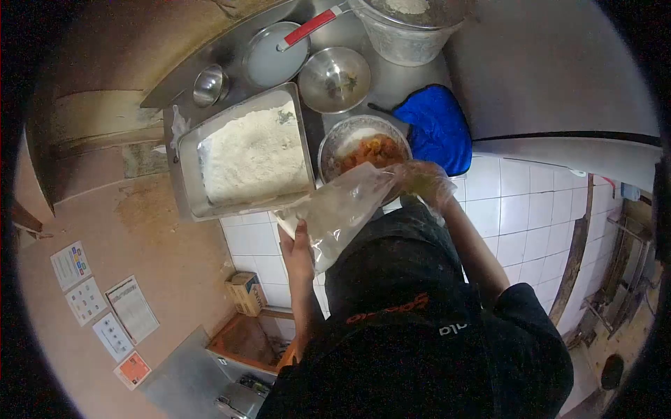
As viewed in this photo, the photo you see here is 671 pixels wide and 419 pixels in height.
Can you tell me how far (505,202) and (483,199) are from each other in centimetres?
19.6

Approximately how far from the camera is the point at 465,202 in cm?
135.7

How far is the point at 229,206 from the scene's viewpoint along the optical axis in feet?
2.434

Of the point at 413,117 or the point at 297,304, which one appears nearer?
the point at 297,304

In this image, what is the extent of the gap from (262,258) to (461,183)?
1835mm

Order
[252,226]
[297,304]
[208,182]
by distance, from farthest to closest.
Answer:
1. [252,226]
2. [208,182]
3. [297,304]

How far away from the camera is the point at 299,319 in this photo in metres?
0.400

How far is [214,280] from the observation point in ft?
5.498

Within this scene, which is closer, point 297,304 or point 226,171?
point 297,304

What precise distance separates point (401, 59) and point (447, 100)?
6.66 inches

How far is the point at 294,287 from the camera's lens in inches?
15.61

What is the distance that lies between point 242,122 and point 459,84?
67.8 centimetres

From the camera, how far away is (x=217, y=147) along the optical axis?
669 mm

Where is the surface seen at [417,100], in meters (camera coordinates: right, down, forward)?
(0.201, -0.300, 0.500)

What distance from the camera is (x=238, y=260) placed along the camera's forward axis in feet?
6.394

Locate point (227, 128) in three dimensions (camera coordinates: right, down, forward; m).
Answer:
(-0.397, -0.290, 0.627)

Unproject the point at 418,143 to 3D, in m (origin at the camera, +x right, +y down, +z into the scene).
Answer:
(0.200, -0.178, 0.523)

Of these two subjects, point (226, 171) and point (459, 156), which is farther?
point (226, 171)

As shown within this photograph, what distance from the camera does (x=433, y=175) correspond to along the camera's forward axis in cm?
38.0

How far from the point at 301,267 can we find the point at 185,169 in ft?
2.128

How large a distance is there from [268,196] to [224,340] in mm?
1790

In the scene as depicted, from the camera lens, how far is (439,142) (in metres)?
0.509

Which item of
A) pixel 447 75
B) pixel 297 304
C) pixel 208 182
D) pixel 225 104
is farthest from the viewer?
pixel 208 182
